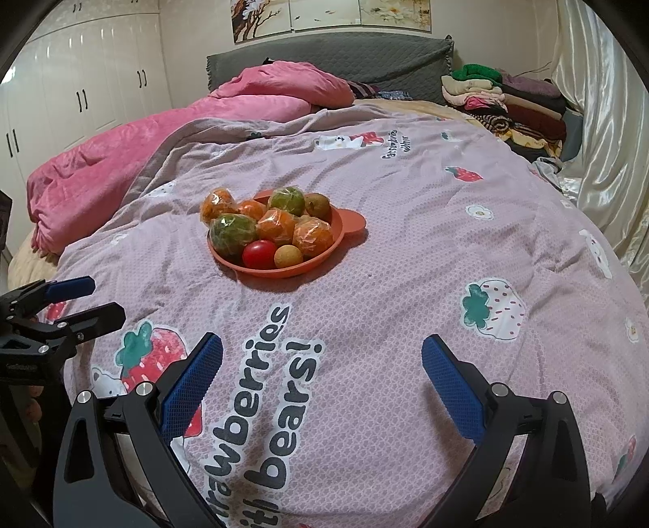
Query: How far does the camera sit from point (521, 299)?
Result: roughly 16.6 centimetres
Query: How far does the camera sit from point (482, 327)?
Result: roughly 15.1 centimetres
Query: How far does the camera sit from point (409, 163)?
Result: roughly 37.9 centimetres
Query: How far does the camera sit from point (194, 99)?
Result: roughly 195.5 centimetres
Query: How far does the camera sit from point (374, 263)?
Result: roughly 20.9 centimetres
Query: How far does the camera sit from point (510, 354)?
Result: roughly 13.1 centimetres
